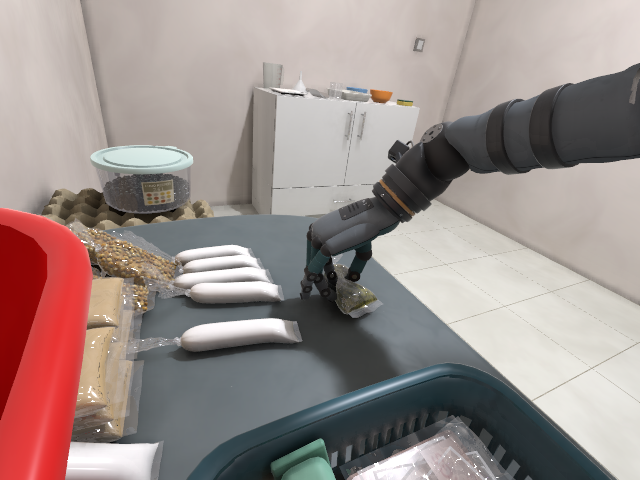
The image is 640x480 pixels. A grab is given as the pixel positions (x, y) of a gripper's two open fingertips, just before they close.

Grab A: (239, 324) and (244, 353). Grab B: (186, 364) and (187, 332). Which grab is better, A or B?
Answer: A

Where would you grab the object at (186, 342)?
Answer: [[216, 322], [228, 363]]

